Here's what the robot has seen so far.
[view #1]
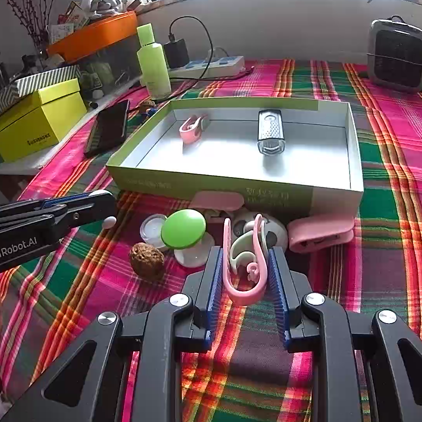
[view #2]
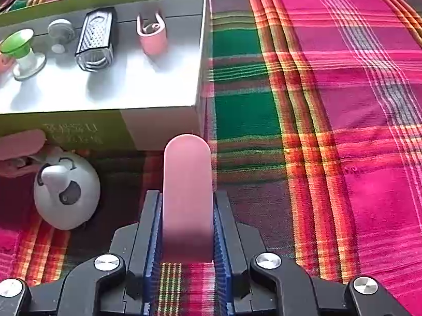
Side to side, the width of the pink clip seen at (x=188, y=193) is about 2 centimetres.
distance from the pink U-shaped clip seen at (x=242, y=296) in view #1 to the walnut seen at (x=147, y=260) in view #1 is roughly 8 centimetres
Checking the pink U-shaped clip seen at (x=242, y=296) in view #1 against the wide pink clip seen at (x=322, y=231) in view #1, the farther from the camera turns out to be the wide pink clip.
